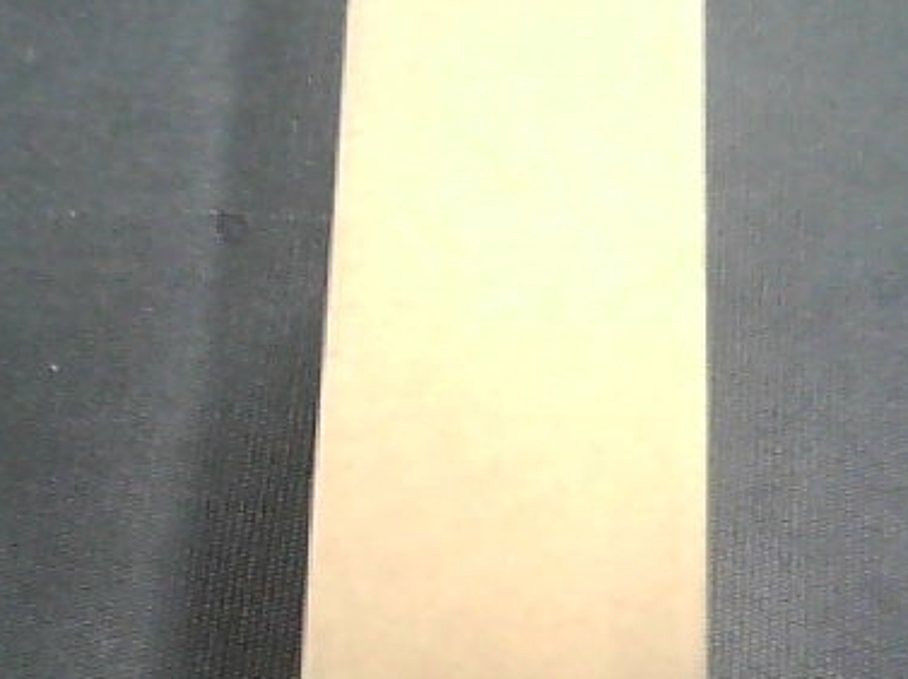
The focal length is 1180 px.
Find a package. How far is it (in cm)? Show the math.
Pixel: (514, 441)
Endpoints: (311, 536), (704, 536)
Apparent size = 704 - 311 = 393 px
Actual size ~ 4.6 cm
Depth = focal length * actual size / apparent size = 1180 * 4.6 / 393 = 13.8 cm
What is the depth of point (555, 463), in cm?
13.6
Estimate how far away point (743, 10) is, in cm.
35.6
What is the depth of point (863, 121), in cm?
35.0
